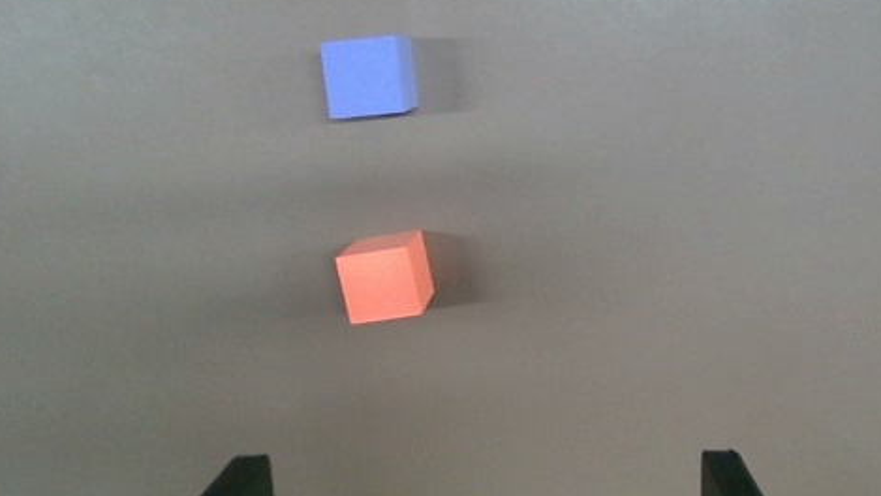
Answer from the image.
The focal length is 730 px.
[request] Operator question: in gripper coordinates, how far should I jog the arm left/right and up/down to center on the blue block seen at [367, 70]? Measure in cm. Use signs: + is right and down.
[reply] [-11.7, -11.3]
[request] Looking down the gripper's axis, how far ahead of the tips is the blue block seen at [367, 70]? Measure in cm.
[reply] 41.9
